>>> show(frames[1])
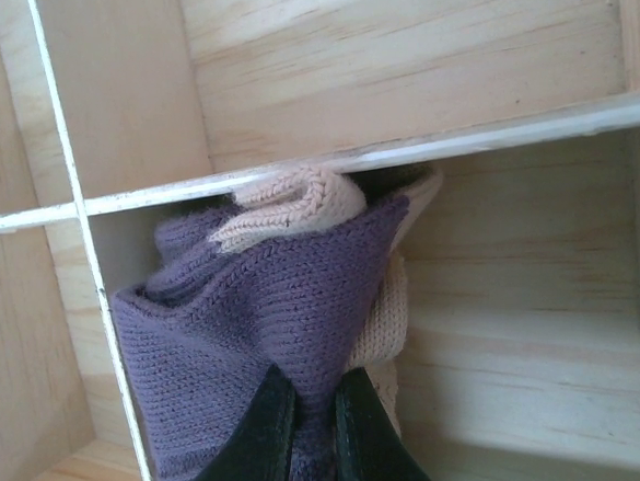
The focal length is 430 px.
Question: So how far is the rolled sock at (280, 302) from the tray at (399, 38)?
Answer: 67 mm.

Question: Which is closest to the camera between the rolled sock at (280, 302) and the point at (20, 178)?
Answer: The rolled sock at (280, 302).

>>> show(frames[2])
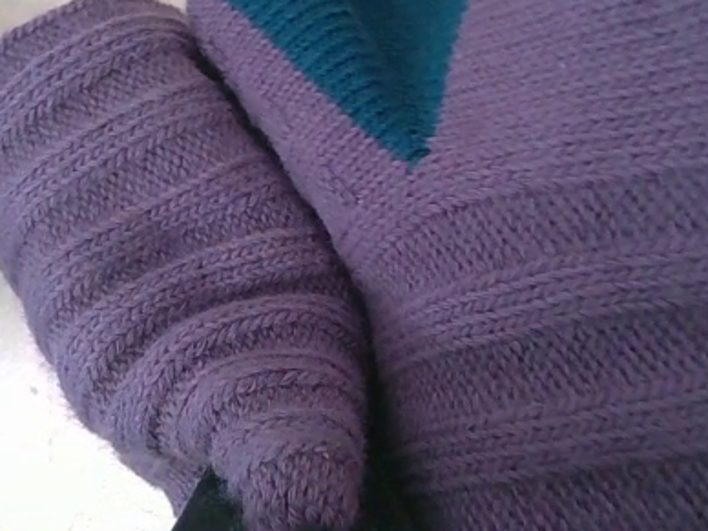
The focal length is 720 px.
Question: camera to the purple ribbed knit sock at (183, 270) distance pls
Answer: 86 mm.

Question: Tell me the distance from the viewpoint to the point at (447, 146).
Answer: 84 mm.

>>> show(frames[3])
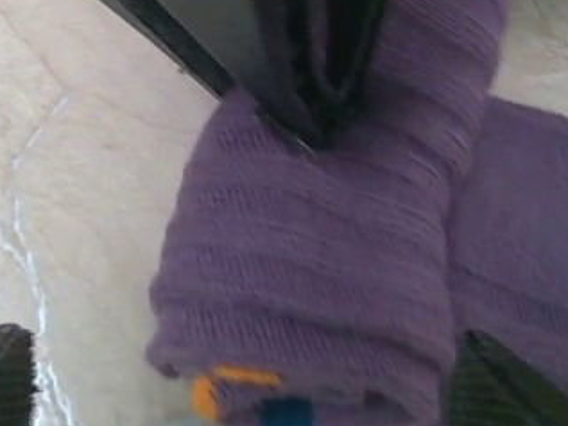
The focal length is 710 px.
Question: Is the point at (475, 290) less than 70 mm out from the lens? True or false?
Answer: False.

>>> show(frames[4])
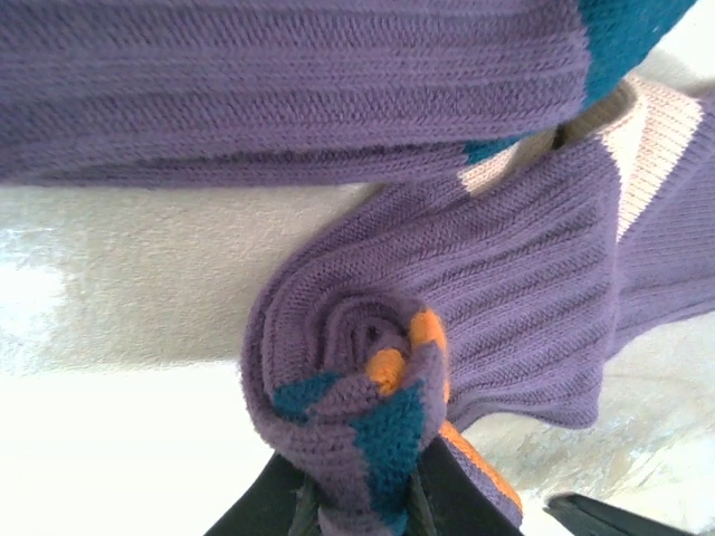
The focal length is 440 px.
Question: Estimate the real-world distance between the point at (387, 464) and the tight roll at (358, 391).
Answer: 11 mm.

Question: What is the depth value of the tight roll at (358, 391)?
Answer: 68 mm.

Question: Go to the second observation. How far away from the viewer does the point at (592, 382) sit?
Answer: 77 mm.

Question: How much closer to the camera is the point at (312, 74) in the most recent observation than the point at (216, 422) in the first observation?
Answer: 22 mm.

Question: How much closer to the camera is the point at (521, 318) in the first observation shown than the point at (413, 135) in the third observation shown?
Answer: 32 mm.

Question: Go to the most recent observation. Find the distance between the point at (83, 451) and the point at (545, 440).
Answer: 159 mm.

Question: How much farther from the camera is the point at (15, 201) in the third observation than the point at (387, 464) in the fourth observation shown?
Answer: 89 mm.

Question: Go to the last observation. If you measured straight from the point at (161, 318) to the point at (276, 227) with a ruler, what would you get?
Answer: 32 mm.

